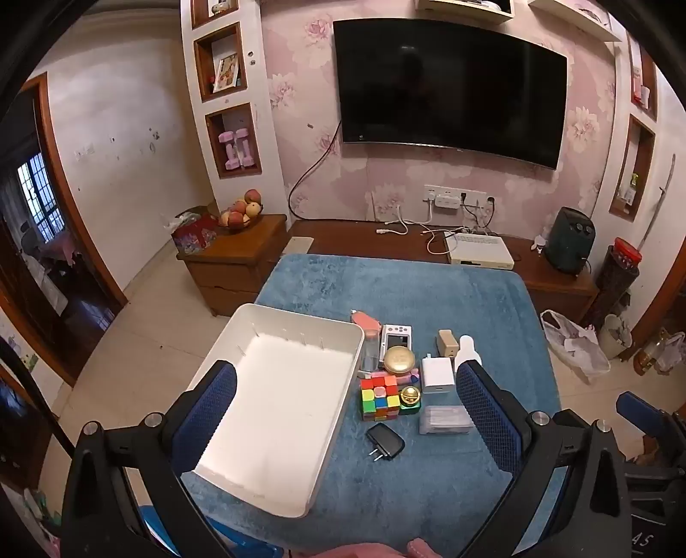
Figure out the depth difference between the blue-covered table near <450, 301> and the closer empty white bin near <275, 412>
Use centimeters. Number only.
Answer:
15.6
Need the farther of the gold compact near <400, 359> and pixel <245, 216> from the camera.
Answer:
pixel <245, 216>
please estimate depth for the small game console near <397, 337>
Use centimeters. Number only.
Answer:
46.2
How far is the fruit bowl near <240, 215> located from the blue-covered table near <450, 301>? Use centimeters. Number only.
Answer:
101.2
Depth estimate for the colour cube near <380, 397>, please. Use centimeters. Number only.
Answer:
35.0
